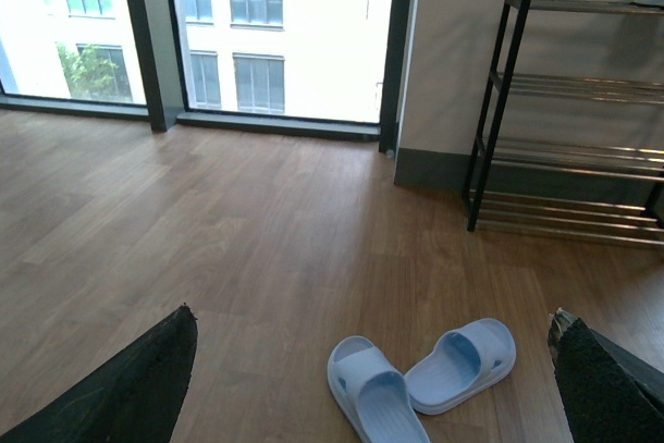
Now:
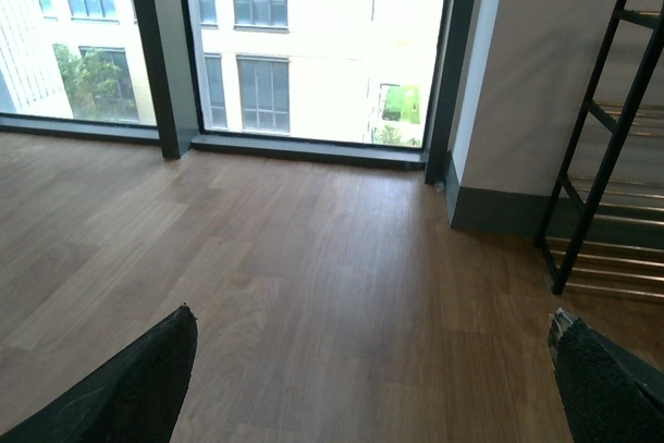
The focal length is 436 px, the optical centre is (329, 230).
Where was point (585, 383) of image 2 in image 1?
on the gripper
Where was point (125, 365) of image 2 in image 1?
on the gripper
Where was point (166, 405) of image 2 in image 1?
on the gripper
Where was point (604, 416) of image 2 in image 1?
on the gripper
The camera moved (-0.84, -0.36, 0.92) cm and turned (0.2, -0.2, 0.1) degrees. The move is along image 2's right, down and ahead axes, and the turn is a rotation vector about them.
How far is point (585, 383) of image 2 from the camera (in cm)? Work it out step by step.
Match in image 1: it moves with the camera, so can't triangulate
Estimated depth ≈ 8.4 cm
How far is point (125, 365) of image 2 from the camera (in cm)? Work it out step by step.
Match in image 1: it moves with the camera, so can't triangulate
Estimated depth ≈ 7.7 cm
